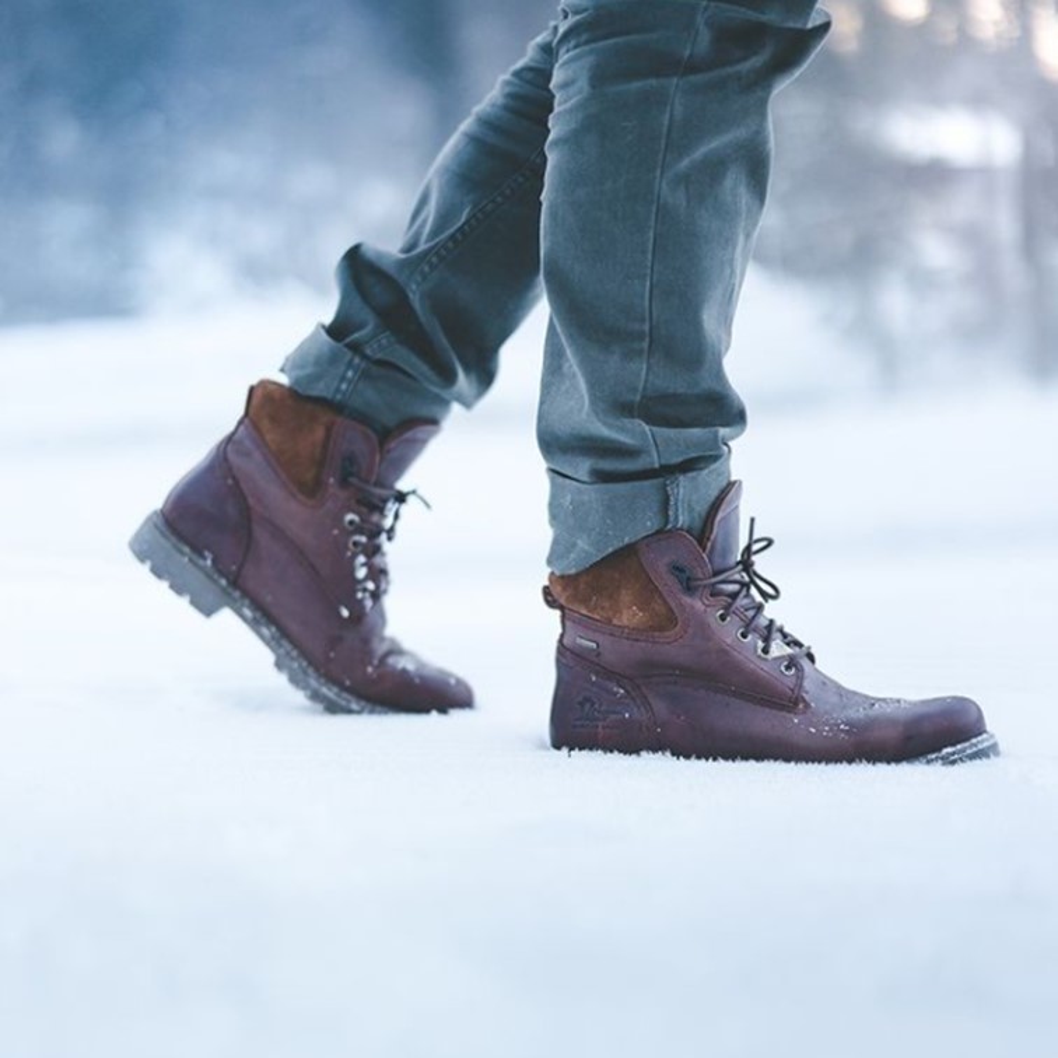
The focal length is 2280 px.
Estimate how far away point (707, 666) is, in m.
1.502
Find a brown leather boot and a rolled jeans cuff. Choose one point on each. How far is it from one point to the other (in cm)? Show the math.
Brown leather boot: pixel (721, 666), depth ≈ 150.0 cm
Rolled jeans cuff: pixel (626, 512), depth ≈ 149.2 cm
Offset across the image ≈ 11.9 cm
Depth offset = 150.0 − 149.2 = 0.8 cm
Distance = √(offset across the image² + depth offset²) = √(11.9² + 0.8²) = 11.9 cm
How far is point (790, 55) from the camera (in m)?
1.476
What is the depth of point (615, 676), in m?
1.522
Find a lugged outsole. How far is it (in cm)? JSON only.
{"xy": [224, 595], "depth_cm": 172.0}
